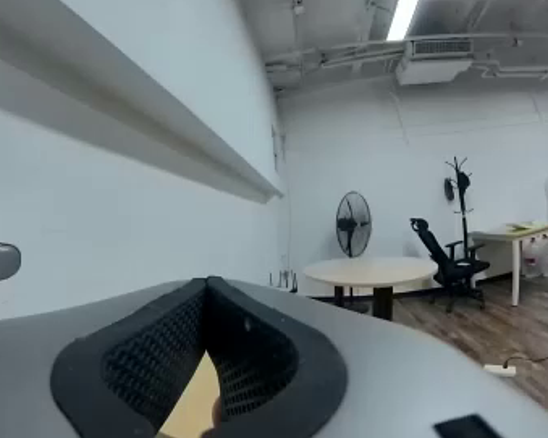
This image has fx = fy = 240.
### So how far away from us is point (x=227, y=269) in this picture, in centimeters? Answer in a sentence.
Looking through the camera, point (x=227, y=269) is about 143.9 centimeters away.

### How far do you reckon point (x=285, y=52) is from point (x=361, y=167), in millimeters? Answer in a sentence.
Measured in 3D, the distance from point (x=285, y=52) to point (x=361, y=167) is 1787 millimeters.

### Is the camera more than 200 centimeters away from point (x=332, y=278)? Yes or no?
no

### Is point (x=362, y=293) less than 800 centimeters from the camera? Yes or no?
yes

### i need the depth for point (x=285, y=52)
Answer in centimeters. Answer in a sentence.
The distance from the camera to point (x=285, y=52) is 238.9 centimeters.

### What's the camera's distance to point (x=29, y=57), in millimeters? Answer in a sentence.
Relative to the camera, point (x=29, y=57) sits at a depth of 238 millimeters.

